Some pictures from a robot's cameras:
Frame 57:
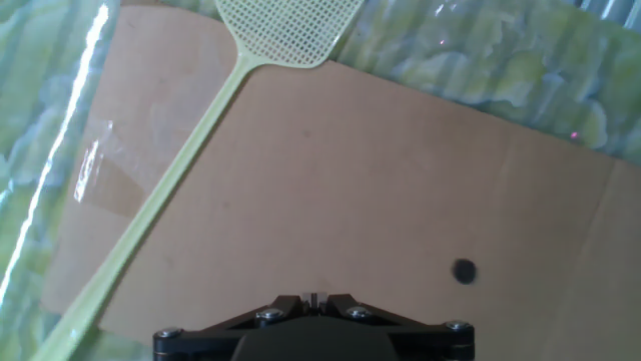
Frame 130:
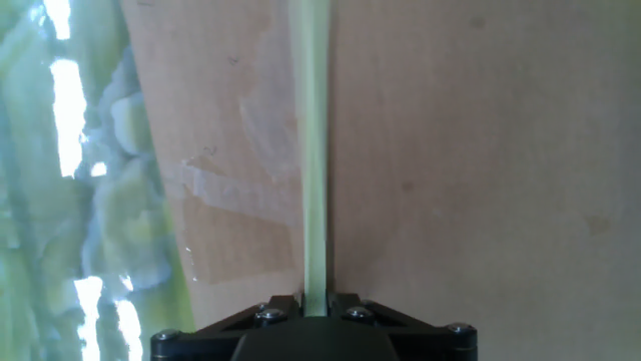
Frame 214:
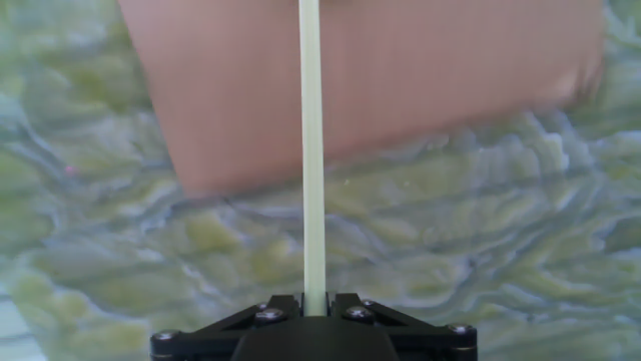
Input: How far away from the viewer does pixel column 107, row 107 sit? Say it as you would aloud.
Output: Thirty-five centimetres
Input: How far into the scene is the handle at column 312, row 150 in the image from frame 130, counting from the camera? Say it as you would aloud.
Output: Twenty-five centimetres
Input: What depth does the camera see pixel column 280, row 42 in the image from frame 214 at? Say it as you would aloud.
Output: Thirty-three centimetres
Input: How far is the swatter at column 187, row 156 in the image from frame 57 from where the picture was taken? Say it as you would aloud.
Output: Thirty-nine centimetres
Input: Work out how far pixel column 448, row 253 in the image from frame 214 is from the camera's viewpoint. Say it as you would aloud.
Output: Thirty-seven centimetres
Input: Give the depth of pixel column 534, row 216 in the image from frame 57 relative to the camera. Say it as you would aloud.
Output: Thirty-nine centimetres
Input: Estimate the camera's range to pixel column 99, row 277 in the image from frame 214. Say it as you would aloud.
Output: Thirty-eight centimetres
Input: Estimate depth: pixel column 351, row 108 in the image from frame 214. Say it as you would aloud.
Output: Thirty-four centimetres
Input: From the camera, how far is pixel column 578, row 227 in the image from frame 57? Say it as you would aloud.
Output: Thirty-nine centimetres
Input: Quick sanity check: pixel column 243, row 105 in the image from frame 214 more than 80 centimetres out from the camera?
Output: No
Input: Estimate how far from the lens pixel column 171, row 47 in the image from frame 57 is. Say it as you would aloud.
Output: Thirty-nine centimetres
